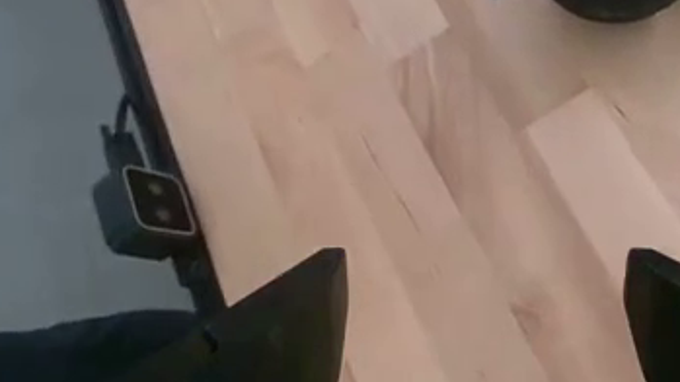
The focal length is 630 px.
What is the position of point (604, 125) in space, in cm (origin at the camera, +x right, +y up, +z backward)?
(13.6, 3.3, -30.8)

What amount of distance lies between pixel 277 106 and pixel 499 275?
0.178 meters

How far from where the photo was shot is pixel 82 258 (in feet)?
5.309

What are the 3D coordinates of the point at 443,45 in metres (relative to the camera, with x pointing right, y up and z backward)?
(0.060, 0.084, -0.361)

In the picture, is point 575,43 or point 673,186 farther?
point 575,43

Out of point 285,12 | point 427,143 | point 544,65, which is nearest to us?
point 544,65

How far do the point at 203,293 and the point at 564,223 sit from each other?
0.726 feet

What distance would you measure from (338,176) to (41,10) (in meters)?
1.801

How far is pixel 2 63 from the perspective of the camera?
193.0cm

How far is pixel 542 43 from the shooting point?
332 mm

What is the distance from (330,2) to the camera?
0.405m

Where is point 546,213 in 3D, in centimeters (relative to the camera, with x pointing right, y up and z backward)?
(10.6, -1.2, -31.3)

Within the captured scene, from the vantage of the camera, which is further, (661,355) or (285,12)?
(285,12)

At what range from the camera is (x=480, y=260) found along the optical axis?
0.326m

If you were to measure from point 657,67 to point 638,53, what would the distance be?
0.013 m

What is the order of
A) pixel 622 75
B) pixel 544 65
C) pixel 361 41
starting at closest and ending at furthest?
pixel 622 75 → pixel 544 65 → pixel 361 41

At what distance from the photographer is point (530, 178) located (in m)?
0.321

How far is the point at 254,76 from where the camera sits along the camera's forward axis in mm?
422

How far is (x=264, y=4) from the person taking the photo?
16.99 inches

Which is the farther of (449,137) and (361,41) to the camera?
(361,41)

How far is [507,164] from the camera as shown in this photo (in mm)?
329

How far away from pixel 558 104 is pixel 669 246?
92 mm

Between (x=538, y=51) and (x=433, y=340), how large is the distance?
0.165 m
